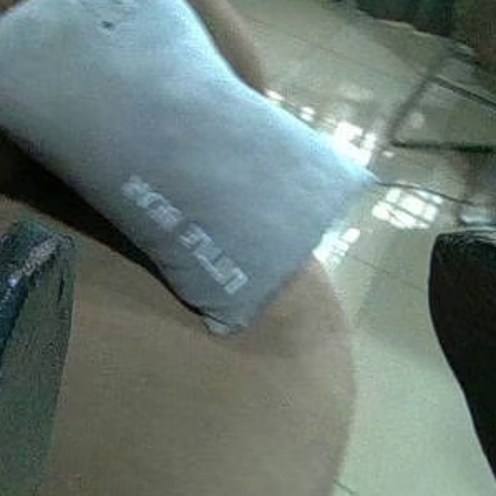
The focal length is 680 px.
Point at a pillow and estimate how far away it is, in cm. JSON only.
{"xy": [103, 73], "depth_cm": 63.8}
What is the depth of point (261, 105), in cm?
66.6
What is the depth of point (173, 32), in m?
0.66
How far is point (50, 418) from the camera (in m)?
0.09
